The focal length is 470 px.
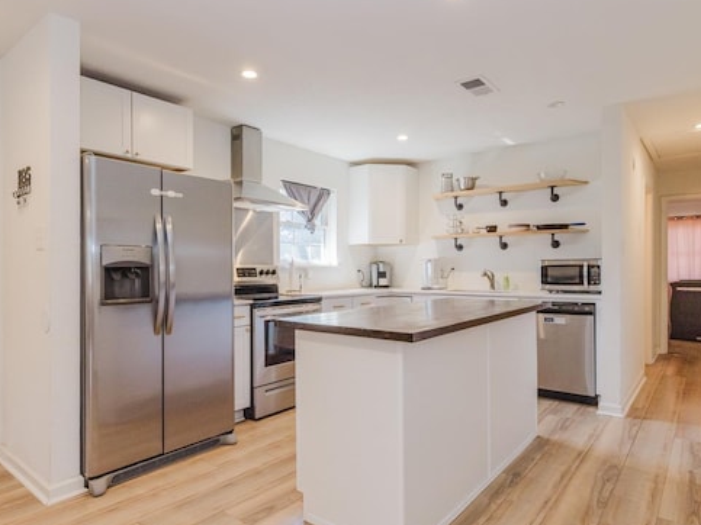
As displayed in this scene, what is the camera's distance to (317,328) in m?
2.02

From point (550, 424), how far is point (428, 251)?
2601 millimetres

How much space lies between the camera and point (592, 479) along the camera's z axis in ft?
8.31

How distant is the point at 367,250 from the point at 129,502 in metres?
3.98

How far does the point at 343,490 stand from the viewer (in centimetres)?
201

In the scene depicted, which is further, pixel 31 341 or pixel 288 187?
pixel 288 187

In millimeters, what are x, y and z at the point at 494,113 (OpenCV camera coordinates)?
(1198, -1235, 3910)

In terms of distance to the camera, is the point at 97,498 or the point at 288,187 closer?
the point at 97,498

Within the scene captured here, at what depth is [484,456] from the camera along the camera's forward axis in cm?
243

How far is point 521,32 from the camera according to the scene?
100.0 inches

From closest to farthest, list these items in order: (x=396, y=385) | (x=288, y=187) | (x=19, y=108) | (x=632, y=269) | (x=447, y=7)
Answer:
(x=396, y=385) → (x=447, y=7) → (x=19, y=108) → (x=632, y=269) → (x=288, y=187)

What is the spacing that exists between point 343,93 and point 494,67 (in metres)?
1.06

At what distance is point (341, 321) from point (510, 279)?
3.41 m

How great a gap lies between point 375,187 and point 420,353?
12.2 ft

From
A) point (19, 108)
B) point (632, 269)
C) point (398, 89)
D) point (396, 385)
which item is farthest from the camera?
point (632, 269)

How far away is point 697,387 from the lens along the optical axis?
14.5ft

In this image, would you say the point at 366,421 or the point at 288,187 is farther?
the point at 288,187

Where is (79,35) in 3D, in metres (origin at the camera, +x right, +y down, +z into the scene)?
(-1.42, -1.19, 2.52)

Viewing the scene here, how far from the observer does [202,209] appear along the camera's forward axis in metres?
2.99

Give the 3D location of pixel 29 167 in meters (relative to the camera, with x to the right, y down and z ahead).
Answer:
(-1.75, -0.52, 2.63)

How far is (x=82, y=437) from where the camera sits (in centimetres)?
249

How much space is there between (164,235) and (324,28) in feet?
4.75

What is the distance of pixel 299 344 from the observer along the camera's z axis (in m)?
2.19
